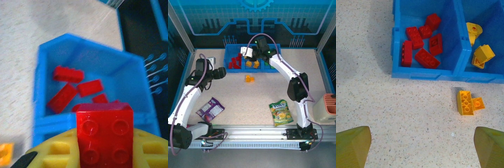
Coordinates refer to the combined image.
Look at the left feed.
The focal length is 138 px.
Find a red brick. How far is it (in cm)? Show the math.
Position in the image: (104, 134)
Endpoints: (77, 134), (133, 134)
Size in pixels = 133 - 77 = 56 px
True size ≈ 3.1 cm
Distance = focal length * true size / size in pixels = 138 * 3.1 / 56 = 7.6 cm
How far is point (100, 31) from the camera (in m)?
0.47
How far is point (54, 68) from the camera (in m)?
0.32
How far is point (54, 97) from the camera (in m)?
0.28
